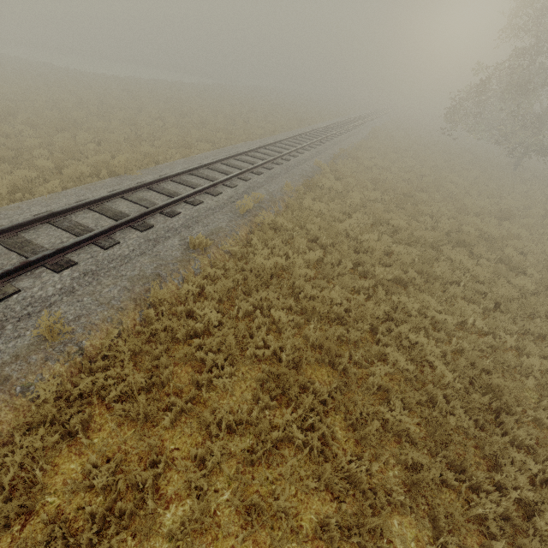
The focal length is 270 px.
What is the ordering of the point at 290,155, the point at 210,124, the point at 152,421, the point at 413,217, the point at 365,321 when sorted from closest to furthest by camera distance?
1. the point at 152,421
2. the point at 365,321
3. the point at 413,217
4. the point at 290,155
5. the point at 210,124

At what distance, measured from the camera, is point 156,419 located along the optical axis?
4.33 m

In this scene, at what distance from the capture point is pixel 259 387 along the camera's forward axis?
4910mm

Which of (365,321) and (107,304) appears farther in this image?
(365,321)

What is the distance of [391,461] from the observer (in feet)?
14.3

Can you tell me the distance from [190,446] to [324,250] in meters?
6.78

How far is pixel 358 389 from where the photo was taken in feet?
17.3

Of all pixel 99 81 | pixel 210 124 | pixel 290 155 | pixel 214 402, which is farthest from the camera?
pixel 99 81

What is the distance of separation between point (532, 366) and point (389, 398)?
363 centimetres

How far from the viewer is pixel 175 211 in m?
8.21

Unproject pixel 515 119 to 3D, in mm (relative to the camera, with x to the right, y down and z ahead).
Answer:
(18001, -11502, 20391)

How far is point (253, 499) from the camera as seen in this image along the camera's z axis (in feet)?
11.3

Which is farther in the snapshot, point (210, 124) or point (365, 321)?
point (210, 124)

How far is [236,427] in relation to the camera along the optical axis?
441 cm

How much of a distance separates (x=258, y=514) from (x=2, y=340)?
4.73 m

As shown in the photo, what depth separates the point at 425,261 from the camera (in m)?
8.77

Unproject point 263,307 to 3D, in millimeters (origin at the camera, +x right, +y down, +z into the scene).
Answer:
(-252, 795, 6441)

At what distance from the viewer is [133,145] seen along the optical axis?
555 inches

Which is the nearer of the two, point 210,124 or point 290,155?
point 290,155

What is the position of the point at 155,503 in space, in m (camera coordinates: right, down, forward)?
(-1.47, 2.84, 3.39)

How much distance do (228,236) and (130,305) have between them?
11.4ft
